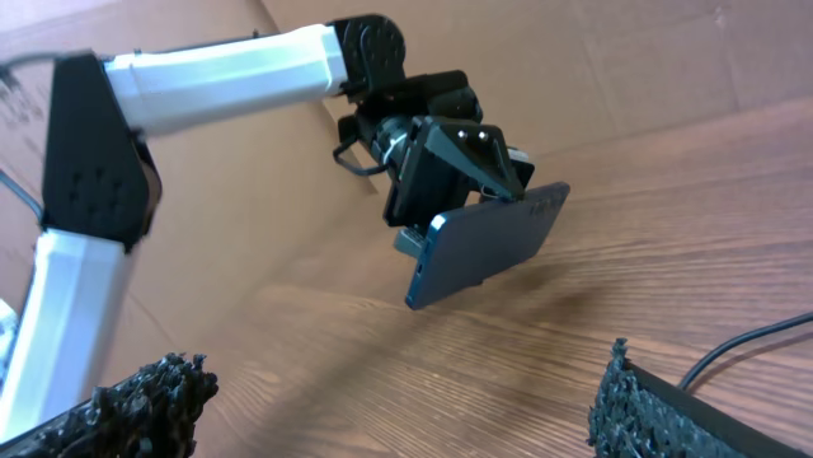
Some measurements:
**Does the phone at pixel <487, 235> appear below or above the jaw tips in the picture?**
above

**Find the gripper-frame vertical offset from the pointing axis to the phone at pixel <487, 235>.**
down 5.2 centimeters

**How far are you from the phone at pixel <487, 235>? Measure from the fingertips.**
approximately 20.0 centimeters

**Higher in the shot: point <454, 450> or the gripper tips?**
the gripper tips

